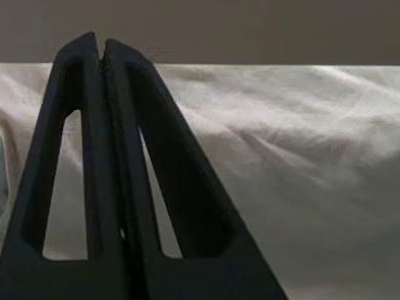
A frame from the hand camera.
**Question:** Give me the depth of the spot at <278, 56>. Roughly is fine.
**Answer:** roughly 527 millimetres

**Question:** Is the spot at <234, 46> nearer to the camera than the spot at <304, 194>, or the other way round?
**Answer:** the spot at <234, 46>

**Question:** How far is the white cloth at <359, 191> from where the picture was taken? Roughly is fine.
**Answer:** roughly 831 millimetres

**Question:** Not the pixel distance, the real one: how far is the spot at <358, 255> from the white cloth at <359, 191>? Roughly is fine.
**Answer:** roughly 87 millimetres

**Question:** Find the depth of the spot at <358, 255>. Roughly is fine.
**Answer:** roughly 869 millimetres

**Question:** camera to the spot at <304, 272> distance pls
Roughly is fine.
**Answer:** roughly 868 millimetres

